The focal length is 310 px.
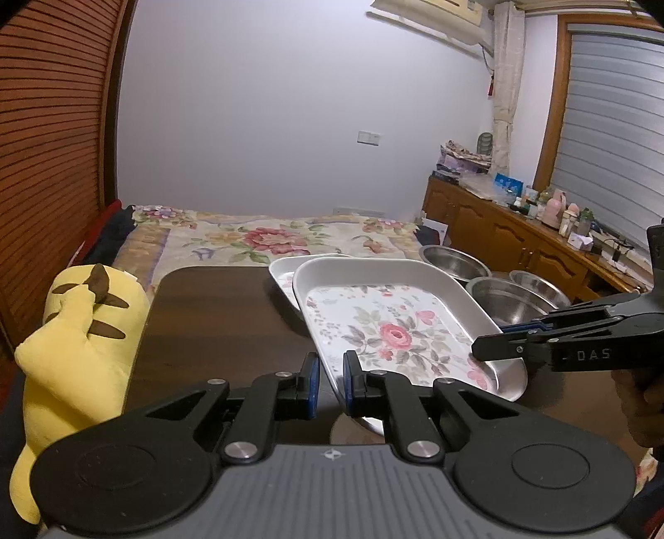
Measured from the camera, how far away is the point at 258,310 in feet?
1.18

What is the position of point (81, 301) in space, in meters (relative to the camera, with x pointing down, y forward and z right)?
(0.018, 0.356, -0.390)

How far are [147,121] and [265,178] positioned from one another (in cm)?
95.8

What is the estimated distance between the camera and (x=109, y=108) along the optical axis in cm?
76.7

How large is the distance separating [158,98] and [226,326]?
6.623 ft

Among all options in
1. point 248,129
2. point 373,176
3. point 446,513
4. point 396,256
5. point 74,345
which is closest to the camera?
point 446,513

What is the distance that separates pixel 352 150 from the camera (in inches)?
81.74

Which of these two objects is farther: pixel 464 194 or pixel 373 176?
pixel 373 176

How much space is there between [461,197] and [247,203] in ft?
4.91

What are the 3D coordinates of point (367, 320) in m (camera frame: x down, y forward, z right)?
(0.021, 0.207, 0.021)

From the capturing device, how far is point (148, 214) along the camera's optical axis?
1150 mm

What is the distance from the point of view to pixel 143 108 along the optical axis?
148.2 cm

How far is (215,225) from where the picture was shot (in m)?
1.25

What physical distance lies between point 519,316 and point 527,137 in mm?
2100

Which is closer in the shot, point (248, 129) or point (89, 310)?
point (89, 310)

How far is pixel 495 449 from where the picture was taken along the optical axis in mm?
56

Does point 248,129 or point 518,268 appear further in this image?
point 248,129

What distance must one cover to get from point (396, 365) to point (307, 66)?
2.15 m

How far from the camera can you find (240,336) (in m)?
0.32

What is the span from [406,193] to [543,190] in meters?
1.09

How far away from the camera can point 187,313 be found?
0.33 m

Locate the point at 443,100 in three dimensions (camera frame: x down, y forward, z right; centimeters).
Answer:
(-149.3, 200.1, 84.3)

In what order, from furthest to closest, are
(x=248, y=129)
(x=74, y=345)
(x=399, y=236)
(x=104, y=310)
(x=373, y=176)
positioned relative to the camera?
(x=373, y=176)
(x=248, y=129)
(x=399, y=236)
(x=104, y=310)
(x=74, y=345)
